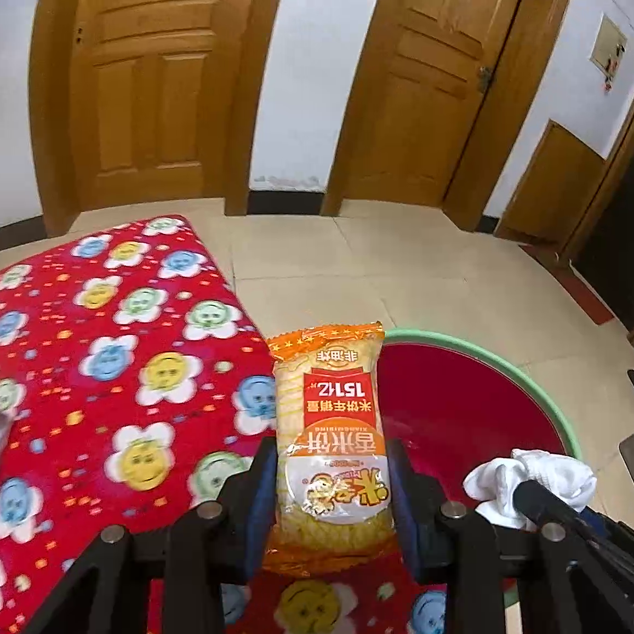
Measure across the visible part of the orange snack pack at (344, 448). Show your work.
Real size ~ 3.6 cm
Opposite edges: (278, 452), (385, 447)
Apparent size = sqrt((385 - 278)**2 + (452 - 447)**2) = 107 px
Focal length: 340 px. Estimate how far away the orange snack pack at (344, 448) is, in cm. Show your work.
Distance = focal length * real size / apparent size = 340 * 3.6 / 107 = 11.4 cm
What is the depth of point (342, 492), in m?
0.101
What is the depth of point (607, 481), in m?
0.874
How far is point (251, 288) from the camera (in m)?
1.089
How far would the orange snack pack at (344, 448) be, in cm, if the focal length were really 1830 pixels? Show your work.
Distance = focal length * real size / apparent size = 1830 * 3.6 / 107 = 61.6 cm
